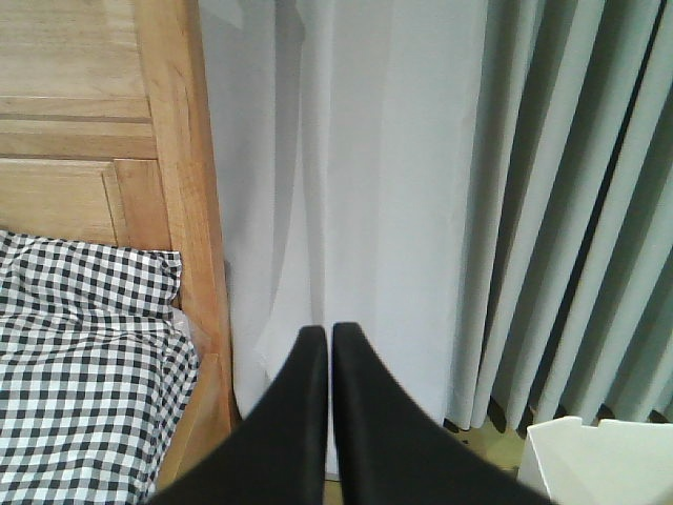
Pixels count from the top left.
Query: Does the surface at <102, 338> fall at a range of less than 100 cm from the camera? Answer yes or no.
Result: yes
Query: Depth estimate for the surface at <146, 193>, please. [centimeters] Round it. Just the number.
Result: 76
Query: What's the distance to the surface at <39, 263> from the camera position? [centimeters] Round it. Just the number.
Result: 76
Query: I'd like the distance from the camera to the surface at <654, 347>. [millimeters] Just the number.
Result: 1101
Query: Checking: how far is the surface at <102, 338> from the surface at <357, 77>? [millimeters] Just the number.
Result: 502
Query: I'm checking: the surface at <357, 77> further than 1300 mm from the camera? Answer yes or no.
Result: no
